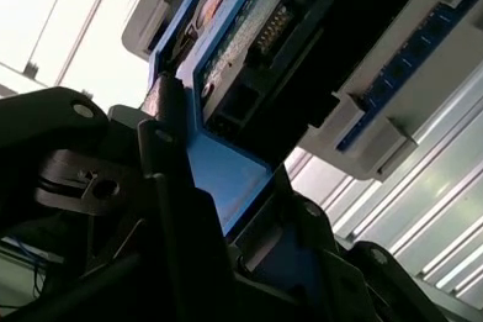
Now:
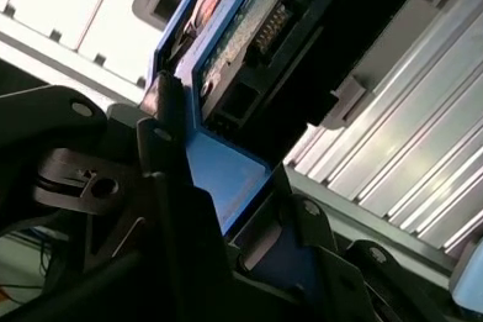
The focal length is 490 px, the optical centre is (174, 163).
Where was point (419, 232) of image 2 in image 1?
[458, 291]
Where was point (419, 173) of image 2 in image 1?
[465, 223]
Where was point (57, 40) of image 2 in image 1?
[32, 75]
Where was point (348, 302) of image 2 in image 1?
on the gripper
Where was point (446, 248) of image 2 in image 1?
out of view
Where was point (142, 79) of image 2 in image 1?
hidden
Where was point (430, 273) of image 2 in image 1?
out of view
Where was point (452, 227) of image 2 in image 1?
out of view
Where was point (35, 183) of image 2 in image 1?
on the gripper
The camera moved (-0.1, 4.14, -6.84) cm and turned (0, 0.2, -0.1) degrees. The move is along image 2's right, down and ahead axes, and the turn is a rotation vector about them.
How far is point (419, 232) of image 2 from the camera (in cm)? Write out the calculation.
In image 1: (458, 291)
Lens distortion: small
With the camera's turn undone = (458, 291) rotated by (0, -0.2, 0.1) degrees = (455, 291)
Parallax in y = 291 - 232 = 59 px
Pixels from centre = 291 - 163 = 128 px
Depth = (focal length * move down - pixels from centre * move ahead) / parallax = (490 * 4.14 - 128 * (-6.84)) / 59 = (2028.6 - (-875.52)) / 59 = 2904.12 / 59 = 49.2 cm
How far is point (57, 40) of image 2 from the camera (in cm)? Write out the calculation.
In image 1: (32, 75)
Lens distortion: small
With the camera's turn undone = (32, 75) rotated by (0, -0.2, 0.1) degrees = (30, 75)
Parallax in y = 75 - 40 = 35 px
Pixels from centre = 75 - 163 = -88 px
Depth = (focal length * move down - pixels from centre * move ahead) / parallax = (490 * 4.14 - (-88) * (-6.84)) / 35 = (2028.6 - 601.92) / 35 = 1426.68 / 35 = 40.8 cm
